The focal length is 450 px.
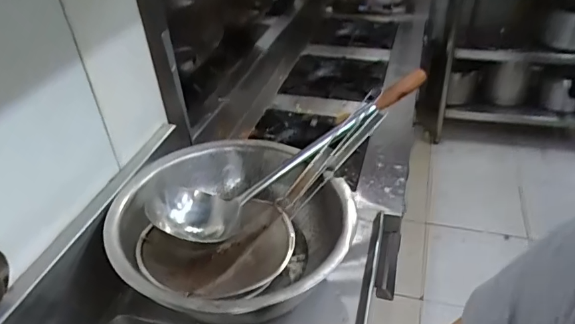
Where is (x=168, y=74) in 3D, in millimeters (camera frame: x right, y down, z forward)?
(-212, -156, 808)

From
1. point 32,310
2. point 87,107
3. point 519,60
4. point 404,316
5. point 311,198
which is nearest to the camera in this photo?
point 32,310

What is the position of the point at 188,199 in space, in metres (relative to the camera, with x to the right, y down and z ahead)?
(-0.157, 0.059, 0.715)

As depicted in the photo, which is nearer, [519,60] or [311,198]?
[311,198]

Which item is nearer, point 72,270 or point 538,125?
point 72,270

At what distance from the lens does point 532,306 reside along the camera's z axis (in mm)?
246

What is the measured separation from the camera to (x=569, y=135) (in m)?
2.159

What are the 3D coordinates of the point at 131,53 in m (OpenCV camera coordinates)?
(-0.254, -0.176, 0.734)

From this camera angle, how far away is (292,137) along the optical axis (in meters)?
1.272

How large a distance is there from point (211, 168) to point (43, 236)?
0.928 feet

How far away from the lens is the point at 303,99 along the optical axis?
1.355 metres

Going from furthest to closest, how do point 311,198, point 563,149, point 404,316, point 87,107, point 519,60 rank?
point 563,149 → point 519,60 → point 404,316 → point 311,198 → point 87,107

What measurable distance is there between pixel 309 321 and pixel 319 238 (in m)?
0.141

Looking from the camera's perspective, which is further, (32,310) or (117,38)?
(117,38)

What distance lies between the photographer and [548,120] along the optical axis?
6.939 ft

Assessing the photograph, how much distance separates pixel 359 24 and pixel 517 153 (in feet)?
3.545

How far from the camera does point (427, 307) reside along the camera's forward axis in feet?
5.250

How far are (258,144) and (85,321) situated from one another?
38.5 cm

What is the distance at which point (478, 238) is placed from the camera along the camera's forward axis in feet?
5.890

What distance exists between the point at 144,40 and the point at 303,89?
26.74 inches

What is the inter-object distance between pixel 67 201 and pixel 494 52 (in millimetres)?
1806

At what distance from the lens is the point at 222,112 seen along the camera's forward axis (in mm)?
1195

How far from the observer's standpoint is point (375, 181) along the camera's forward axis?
101.3cm
